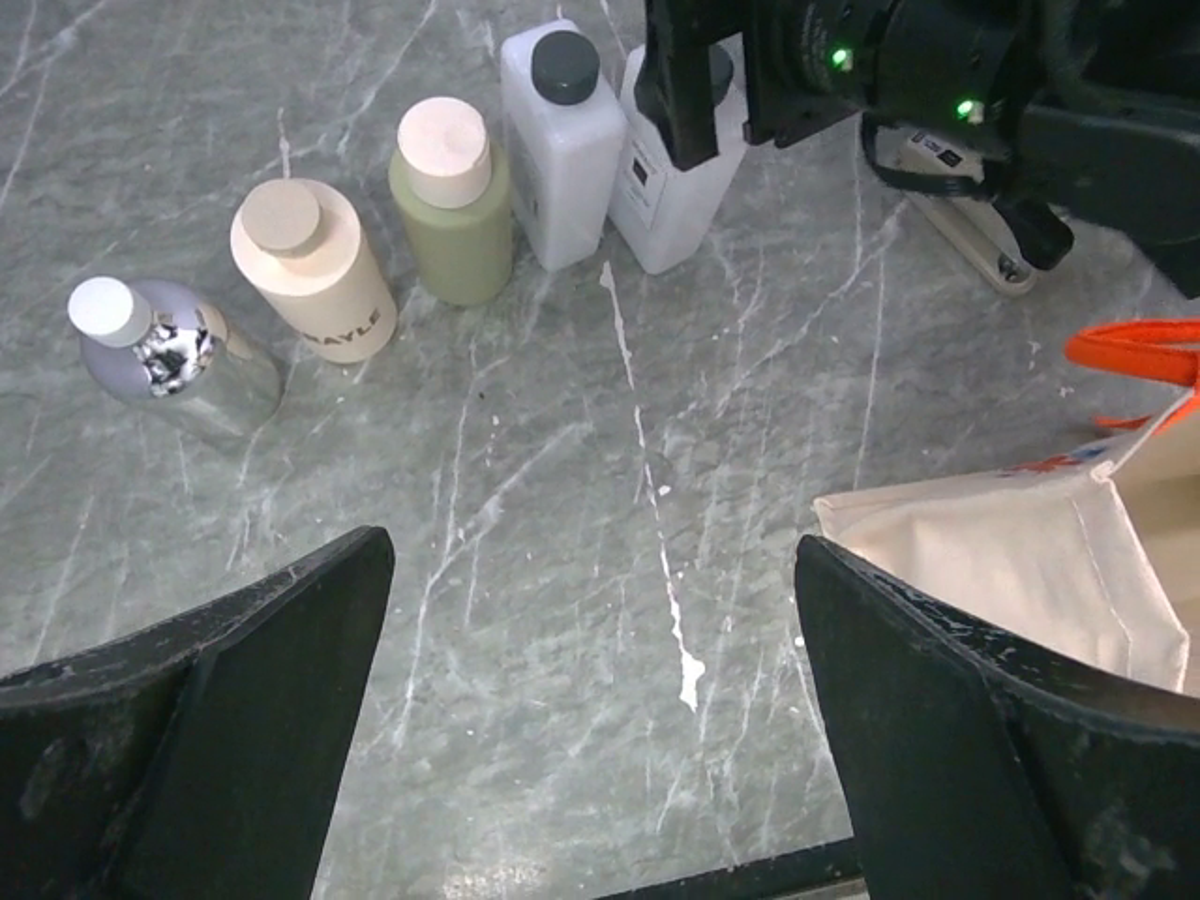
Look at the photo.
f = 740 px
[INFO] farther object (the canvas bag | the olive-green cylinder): the olive-green cylinder
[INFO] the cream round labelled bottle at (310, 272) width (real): 0.07 m
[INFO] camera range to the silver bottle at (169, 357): 0.38 m
